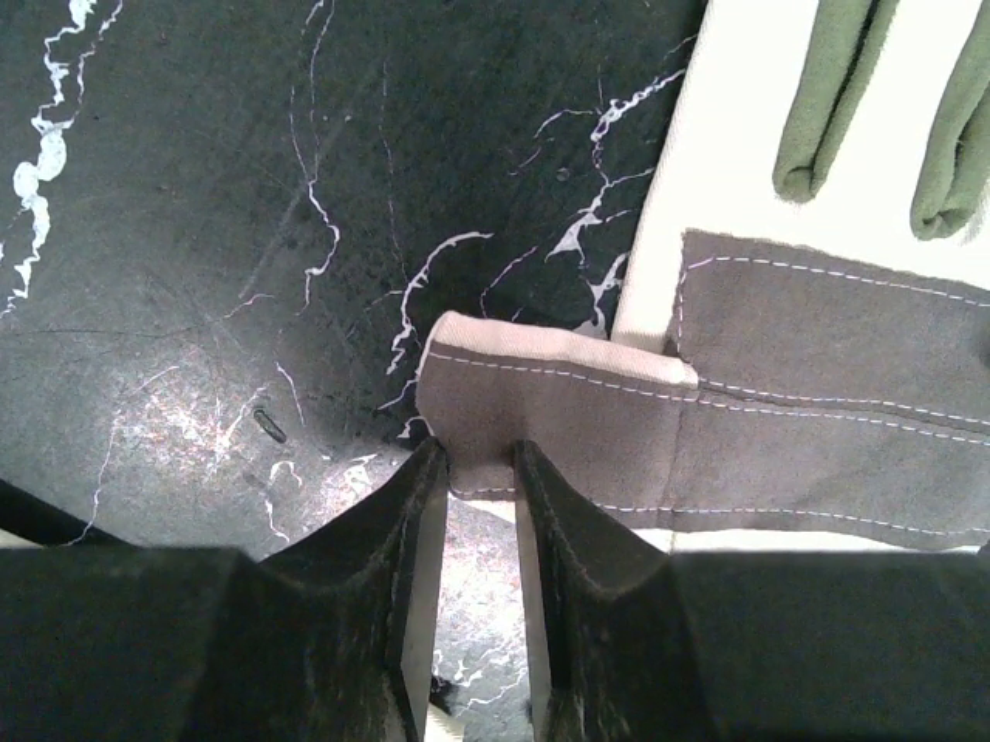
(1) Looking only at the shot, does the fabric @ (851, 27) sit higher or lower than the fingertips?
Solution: higher
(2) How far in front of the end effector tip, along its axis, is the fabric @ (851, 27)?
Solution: approximately 0.056 m
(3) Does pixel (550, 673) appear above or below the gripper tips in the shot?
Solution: below
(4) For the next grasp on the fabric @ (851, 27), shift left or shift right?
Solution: right
